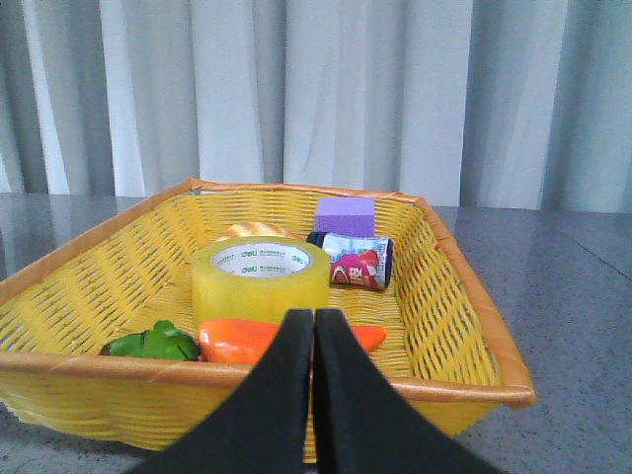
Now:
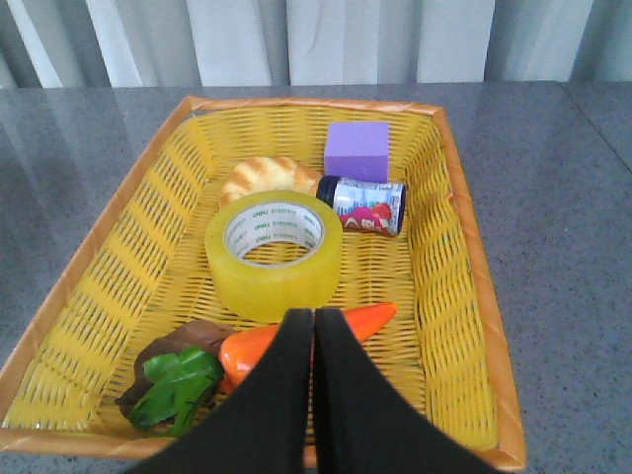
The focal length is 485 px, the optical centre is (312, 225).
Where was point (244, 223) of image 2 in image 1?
[232, 260]
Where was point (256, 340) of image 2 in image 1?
[237, 324]
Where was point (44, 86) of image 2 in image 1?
[52, 192]
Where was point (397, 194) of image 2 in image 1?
[384, 242]
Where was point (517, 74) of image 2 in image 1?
[490, 203]
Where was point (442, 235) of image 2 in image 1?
[430, 276]
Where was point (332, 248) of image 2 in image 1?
[320, 270]
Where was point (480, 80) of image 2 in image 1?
[456, 205]
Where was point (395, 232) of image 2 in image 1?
[383, 282]
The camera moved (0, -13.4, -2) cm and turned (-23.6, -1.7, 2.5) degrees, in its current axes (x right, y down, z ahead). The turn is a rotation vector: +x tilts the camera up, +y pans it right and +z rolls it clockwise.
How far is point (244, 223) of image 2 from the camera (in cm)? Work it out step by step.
Same point in image 1: (232, 260)
Lens distortion: small
Corrected for the turn = (232, 260) rotated by (23.6, 1.7, -2.5) degrees = (240, 57)
Disparity in y = 57 - 223 = -166 px
Pixels from centre = 57 - 225 = -168 px
Depth = (focal length * move down - pixels from centre * move ahead) / disparity = (485 * (-13.4) - (-168) * (-2)) / (-166) = (-6499 - 336) / (-166) = -6835 / (-166) = 41.2 cm
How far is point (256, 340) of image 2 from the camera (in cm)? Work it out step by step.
Same point in image 1: (237, 324)
Lens distortion: small
Corrected for the turn = (237, 324) rotated by (23.6, 1.7, -2.5) degrees = (252, 124)
Disparity in y = 124 - 340 = -216 px
Pixels from centre = 124 - 225 = -101 px
Depth = (focal length * move down - pixels from centre * move ahead) / disparity = (485 * (-13.4) - (-101) * (-2)) / (-216) = (-6499 - 202) / (-216) = -6701 / (-216) = 31.0 cm
